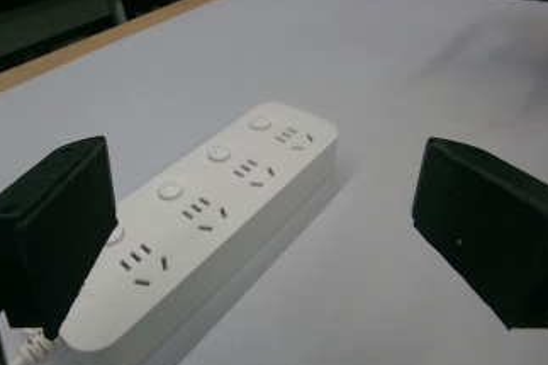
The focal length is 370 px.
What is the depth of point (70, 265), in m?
0.079
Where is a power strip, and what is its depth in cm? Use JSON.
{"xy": [209, 211], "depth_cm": 20.5}
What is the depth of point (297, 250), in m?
0.218
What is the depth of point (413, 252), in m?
0.212
